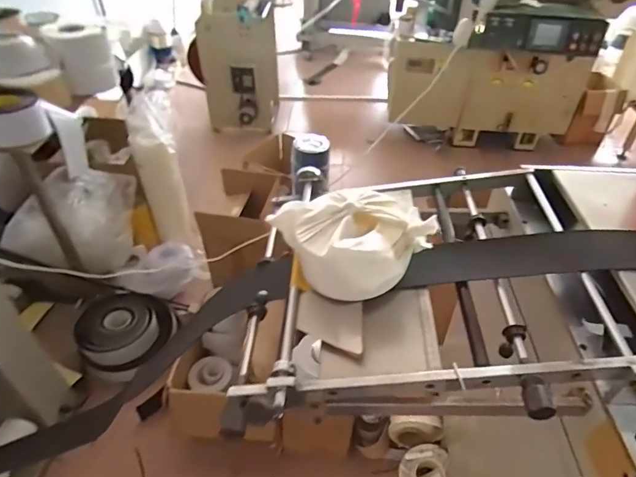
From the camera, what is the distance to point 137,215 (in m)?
1.73

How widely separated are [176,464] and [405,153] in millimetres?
2013

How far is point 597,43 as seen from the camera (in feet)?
6.46

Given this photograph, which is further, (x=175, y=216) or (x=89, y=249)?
(x=175, y=216)

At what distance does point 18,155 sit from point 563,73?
2.53 m

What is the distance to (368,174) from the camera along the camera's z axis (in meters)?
2.64

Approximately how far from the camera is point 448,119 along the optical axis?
2540 millimetres

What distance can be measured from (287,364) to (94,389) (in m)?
1.33

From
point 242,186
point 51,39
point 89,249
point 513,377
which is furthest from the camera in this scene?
point 242,186

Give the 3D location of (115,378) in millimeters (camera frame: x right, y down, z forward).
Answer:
(-695, 485, 1560)

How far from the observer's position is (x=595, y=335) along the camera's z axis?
54.7 centimetres

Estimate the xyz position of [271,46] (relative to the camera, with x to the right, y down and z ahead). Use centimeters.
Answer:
(-25.5, -109.7, 249.4)

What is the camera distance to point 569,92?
237.4cm

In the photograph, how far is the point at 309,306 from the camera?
1.961 feet

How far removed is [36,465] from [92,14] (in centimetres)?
216.0

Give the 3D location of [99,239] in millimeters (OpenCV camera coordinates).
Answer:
(-725, 3, 1514)

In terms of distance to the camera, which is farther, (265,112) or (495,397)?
(265,112)

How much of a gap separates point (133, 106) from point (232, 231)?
683 mm

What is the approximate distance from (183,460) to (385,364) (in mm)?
1035

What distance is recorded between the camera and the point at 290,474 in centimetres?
130.7

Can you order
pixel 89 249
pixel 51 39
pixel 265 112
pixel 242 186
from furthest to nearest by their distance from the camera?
pixel 265 112 > pixel 242 186 > pixel 89 249 > pixel 51 39

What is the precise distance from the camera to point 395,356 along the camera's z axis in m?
0.54
